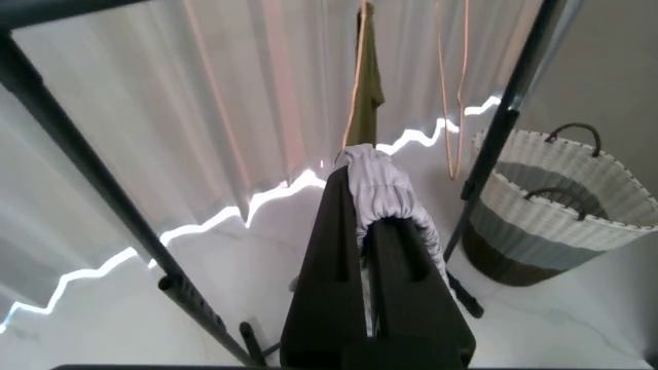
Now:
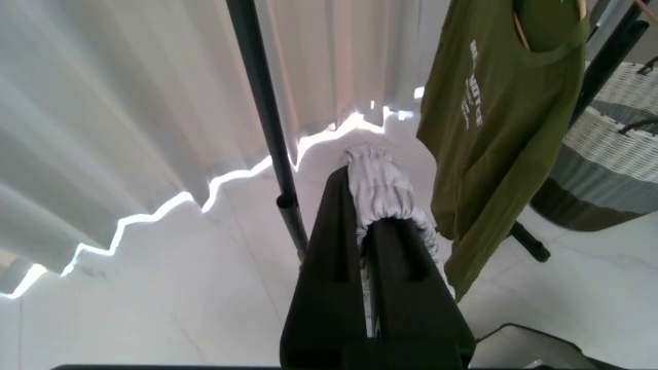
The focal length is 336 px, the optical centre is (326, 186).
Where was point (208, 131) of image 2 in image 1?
[155, 188]
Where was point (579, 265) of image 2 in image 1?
[512, 321]
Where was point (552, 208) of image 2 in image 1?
[485, 264]
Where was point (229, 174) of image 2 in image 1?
[180, 228]
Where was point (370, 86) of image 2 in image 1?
[318, 145]
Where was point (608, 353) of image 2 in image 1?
out of view
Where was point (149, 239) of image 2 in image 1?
[91, 297]
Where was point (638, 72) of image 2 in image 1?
[546, 140]
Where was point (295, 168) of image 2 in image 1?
[246, 224]
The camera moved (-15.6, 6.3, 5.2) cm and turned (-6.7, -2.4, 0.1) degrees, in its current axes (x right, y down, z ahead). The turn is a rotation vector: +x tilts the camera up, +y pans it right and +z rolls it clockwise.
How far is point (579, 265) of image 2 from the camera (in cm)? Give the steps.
Match in image 1: (512, 321)
Lens distortion: small
With the camera's turn undone = (512, 321) rotated by (6.7, 2.4, -0.1) degrees = (523, 280)
Parallax in x = 523 - 579 = -56 px
Pixels from centre = 523 - 326 = 197 px
Depth = (focal length * move right - pixels from centre * move ahead) / parallax = (336 * (-15.6) - 197 * 5.2) / (-56) = (-5241.6 - 1024.4) / (-56) = -6266 / (-56) = 111.9 cm
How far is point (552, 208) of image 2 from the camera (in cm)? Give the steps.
Match in image 1: (485, 264)
Lens distortion: small
With the camera's turn undone = (485, 264) rotated by (6.7, 2.4, -0.1) degrees = (499, 224)
Parallax in x = 499 - 552 = -53 px
Pixels from centre = 499 - 326 = 173 px
Depth = (focal length * move right - pixels from centre * move ahead) / parallax = (336 * (-15.6) - 173 * 5.2) / (-53) = (-5241.6 - 899.6) / (-53) = -6141.2 / (-53) = 115.9 cm
